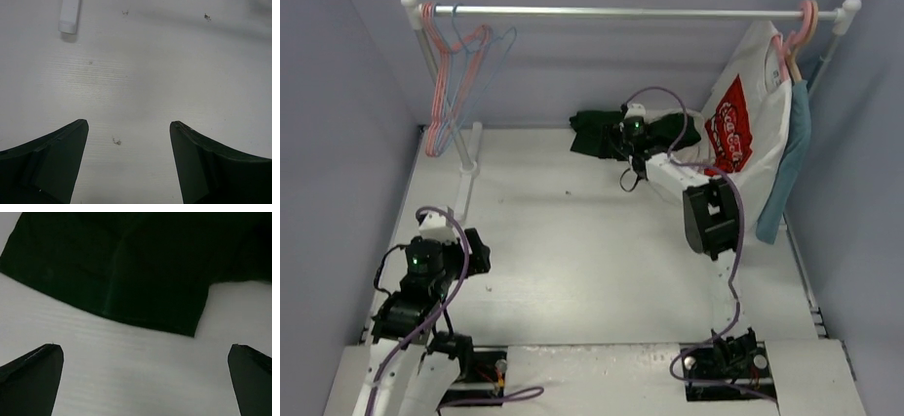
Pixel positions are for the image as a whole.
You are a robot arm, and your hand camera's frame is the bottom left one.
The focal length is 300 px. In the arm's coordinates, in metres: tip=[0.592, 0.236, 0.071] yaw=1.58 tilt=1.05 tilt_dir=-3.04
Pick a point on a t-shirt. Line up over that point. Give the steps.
T-shirt: pixel (132, 228)
Going straight down, the gripper lands at: (160, 355)
Error right in the picture ≈ -0.012 m
Error up in the picture ≈ 0.081 m
Picture right, in the arm's axes = (cos(yaw), sin(yaw)) = (cos(1.58), sin(1.58)) = (-0.009, 1.000)
Picture up, in the arm's axes = (-sin(yaw), cos(yaw)) = (-1.000, -0.009)
Move = error right · picture right + error up · picture up = -0.012 · (-0.009, 1.000) + 0.081 · (-1.000, -0.009) = (-0.081, -0.013) m
New position = tip + move = (0.592, 0.236) + (-0.081, -0.013) = (0.511, 0.223) m
Distance to move = √((-0.081)² + (-0.013)²) = 0.082 m
Lined up before the move (within 0.02 m)? 0.082 ≥ 0.02, so no
